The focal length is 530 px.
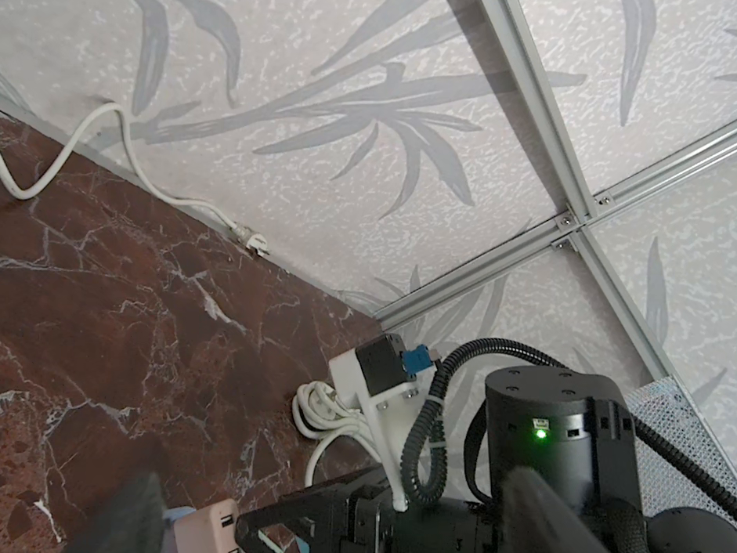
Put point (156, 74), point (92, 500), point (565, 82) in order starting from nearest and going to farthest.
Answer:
point (92, 500)
point (156, 74)
point (565, 82)

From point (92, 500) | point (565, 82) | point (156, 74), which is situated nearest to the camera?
point (92, 500)

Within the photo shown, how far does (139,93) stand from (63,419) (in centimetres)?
27.8

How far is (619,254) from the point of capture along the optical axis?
2.776ft

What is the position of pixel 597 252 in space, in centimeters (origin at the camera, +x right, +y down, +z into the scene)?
(34.9, -3.9, 83.9)

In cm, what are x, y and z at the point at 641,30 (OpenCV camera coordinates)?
(31.1, -26.4, 59.5)

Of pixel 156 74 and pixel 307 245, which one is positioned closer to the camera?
pixel 156 74

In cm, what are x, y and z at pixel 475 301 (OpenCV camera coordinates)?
(18.3, 3.5, 94.1)

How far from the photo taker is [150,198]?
528mm

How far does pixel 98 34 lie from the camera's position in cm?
41.6

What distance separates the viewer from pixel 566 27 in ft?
1.841

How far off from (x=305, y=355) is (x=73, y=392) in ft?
1.078

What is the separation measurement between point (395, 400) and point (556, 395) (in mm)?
101

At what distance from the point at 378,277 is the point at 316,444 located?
1.127ft

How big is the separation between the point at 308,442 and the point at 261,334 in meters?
0.121

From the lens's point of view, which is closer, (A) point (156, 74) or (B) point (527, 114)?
(A) point (156, 74)

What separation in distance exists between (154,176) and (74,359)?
0.244m

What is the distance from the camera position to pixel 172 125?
51.8 cm

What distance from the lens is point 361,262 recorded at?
0.846 meters

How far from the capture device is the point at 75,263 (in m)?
0.413

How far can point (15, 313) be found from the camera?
0.352 metres

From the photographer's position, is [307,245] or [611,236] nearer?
[307,245]

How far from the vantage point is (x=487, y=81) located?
59.7cm
